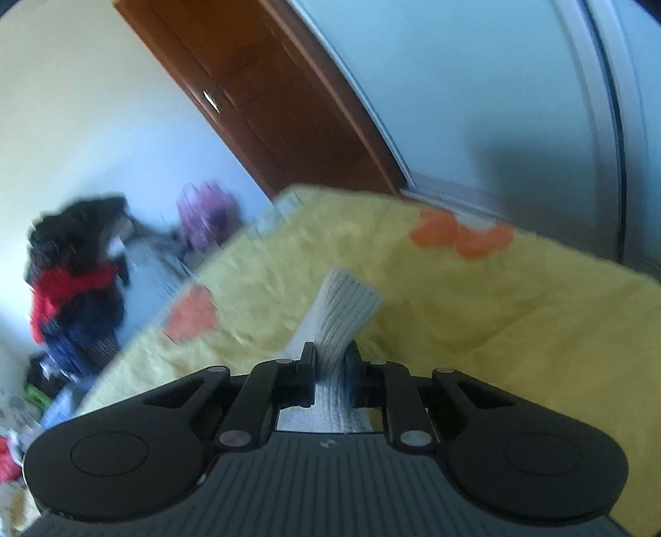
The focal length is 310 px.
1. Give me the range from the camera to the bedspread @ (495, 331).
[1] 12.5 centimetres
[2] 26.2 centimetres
1
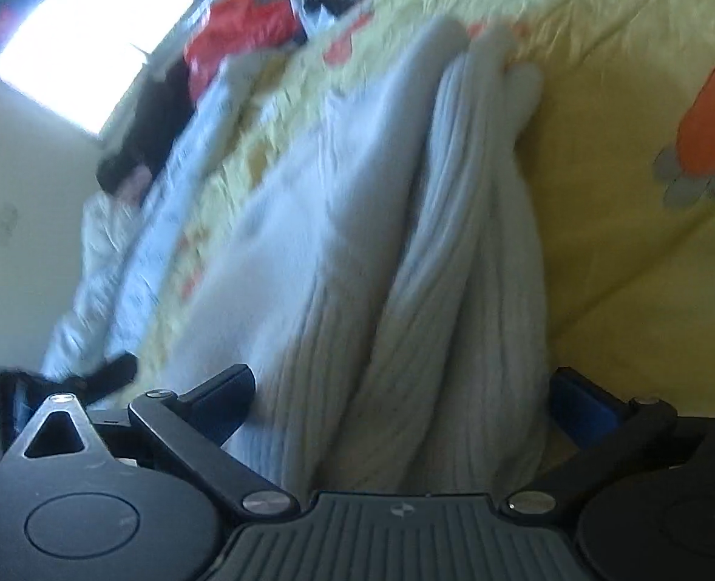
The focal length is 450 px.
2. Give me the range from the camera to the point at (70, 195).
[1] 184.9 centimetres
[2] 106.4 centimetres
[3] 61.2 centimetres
1
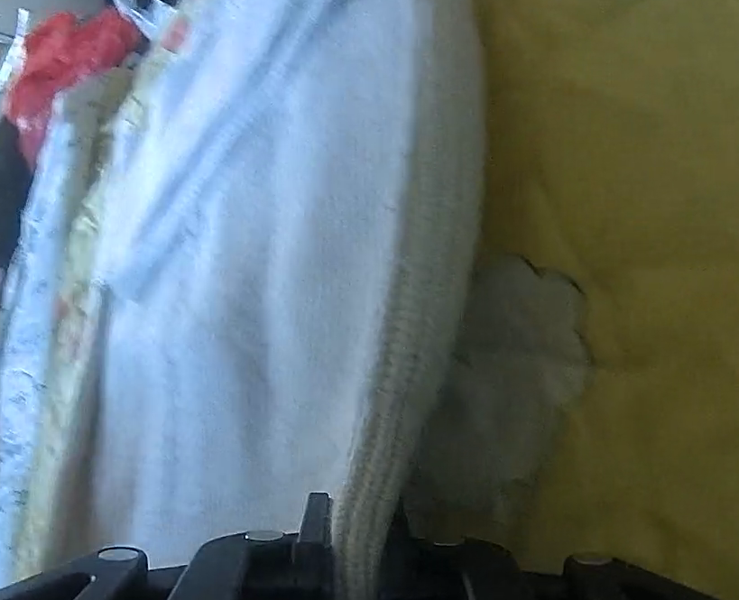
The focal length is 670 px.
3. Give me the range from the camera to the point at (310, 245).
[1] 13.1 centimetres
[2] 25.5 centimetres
2
